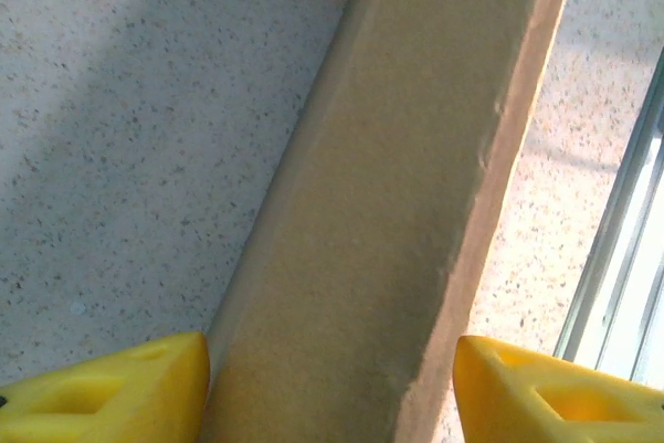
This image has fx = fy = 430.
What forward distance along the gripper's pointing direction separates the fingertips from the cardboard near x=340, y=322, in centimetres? 0.5
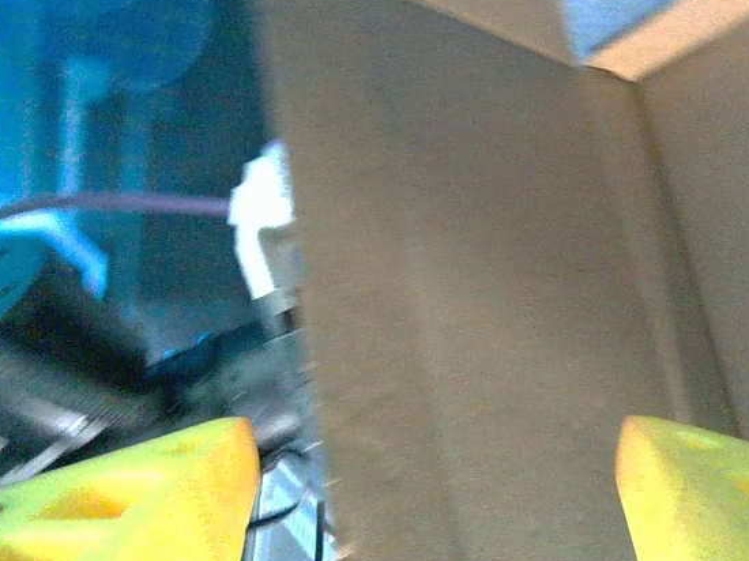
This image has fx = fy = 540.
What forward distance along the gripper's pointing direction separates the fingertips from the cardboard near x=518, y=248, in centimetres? 12.8
